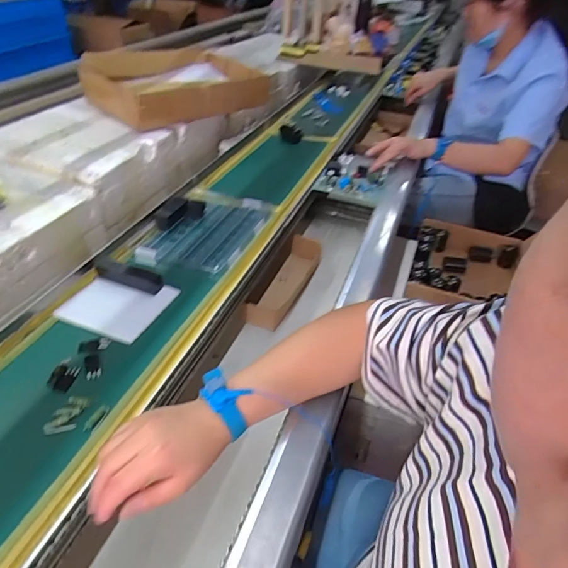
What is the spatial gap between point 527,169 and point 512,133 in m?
0.226

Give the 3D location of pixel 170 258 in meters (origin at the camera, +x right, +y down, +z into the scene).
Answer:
(-0.171, -0.038, 0.642)

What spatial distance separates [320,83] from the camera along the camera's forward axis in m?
1.409

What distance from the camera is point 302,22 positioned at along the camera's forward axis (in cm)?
215.0

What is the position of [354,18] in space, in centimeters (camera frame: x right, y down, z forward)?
(29.9, -112.1, 180.5)

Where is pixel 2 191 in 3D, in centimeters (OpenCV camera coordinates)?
(-41.8, -13.8, 63.5)

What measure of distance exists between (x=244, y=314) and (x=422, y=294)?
0.419m

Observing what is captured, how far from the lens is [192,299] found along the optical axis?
0.583 meters

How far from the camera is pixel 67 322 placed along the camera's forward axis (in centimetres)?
54.4

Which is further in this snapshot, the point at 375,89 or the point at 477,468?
the point at 375,89

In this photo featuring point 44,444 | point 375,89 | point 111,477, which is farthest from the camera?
point 375,89

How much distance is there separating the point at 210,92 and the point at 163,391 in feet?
2.330

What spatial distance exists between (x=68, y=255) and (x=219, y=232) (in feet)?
0.772

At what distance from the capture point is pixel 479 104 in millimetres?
1139

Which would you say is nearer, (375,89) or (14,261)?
(14,261)

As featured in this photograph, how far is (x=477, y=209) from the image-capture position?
124.7cm

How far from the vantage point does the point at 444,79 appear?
4.530 feet

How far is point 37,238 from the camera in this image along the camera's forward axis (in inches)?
23.87

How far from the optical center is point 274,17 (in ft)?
7.028

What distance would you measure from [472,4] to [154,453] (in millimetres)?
1182

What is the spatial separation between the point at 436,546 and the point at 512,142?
998 mm

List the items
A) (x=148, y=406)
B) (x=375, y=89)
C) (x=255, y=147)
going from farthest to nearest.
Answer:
(x=375, y=89) → (x=255, y=147) → (x=148, y=406)

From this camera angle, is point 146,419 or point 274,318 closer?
point 146,419
